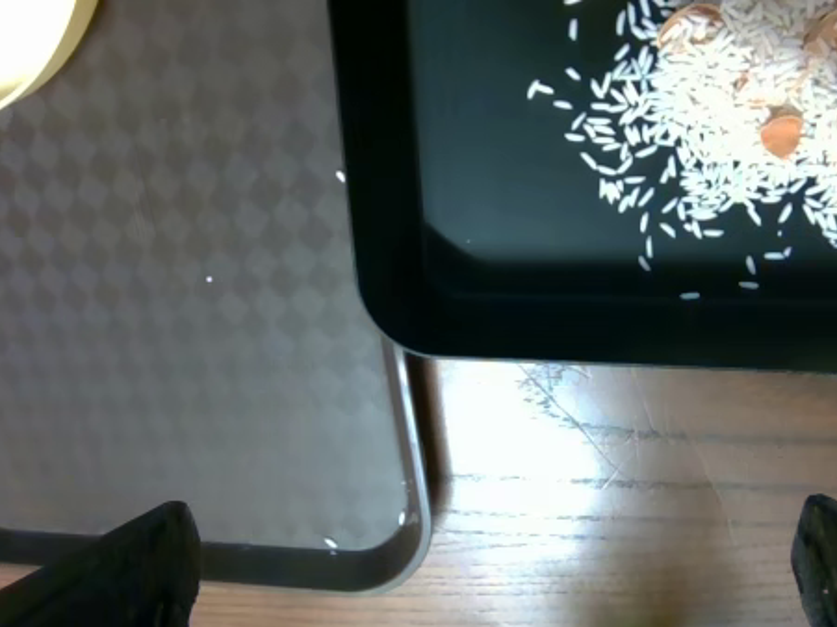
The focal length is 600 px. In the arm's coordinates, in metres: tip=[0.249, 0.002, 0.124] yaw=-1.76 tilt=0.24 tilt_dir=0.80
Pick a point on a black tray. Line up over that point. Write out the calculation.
Black tray: pixel (500, 275)
Going straight down, the gripper lands at: (554, 336)
Offset right in the image ≈ -0.022 m
Offset up in the image ≈ 0.015 m
Image right, in the arm's axes = (cos(yaw), sin(yaw)) = (cos(-1.76), sin(-1.76)) = (-0.188, -0.982)
Image up, in the arm's axes = (-sin(yaw), cos(yaw)) = (0.982, -0.188)
Move = offset right × image right + offset up × image up = -0.022 × (-0.188, -0.982) + 0.015 × (0.982, -0.188) = (0.019, 0.019) m
Target = tip + move = (0.249, 0.002) + (0.019, 0.019) = (0.268, 0.021) m
Length of the move = √(0.019² + 0.019²) = 0.027 m
Lined up before moving (within 0.02 m)? 0.027 ≥ 0.02, so no
